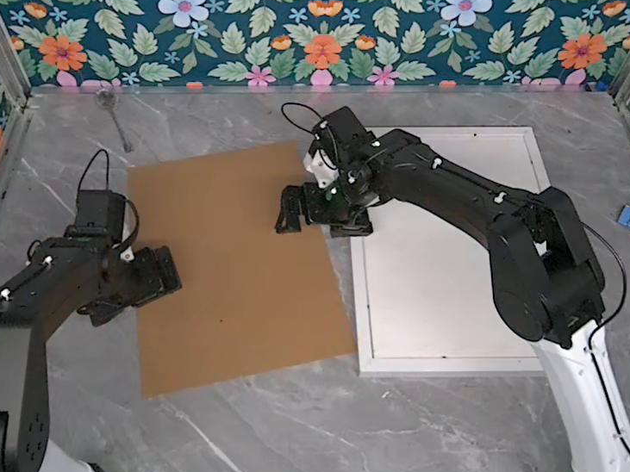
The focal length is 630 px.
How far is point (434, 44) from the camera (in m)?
1.185
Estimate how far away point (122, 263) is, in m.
0.809
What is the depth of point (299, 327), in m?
0.906
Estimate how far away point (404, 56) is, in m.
1.202
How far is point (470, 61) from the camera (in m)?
1.214
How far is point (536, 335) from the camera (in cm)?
59.5
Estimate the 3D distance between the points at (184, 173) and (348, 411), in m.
0.497
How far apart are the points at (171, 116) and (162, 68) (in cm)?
10.1
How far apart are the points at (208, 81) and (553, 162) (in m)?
0.658
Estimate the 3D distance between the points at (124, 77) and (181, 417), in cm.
66.1
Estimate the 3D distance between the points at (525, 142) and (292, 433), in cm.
63.2
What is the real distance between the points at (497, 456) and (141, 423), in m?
0.469
